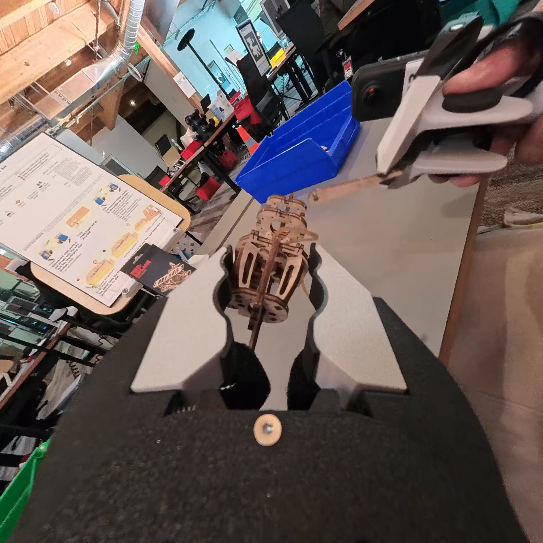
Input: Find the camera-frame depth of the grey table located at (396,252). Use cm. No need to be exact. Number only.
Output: 28
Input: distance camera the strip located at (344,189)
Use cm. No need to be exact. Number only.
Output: 13
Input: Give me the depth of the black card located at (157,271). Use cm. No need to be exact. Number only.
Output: 54
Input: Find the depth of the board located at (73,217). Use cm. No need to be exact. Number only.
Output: 57
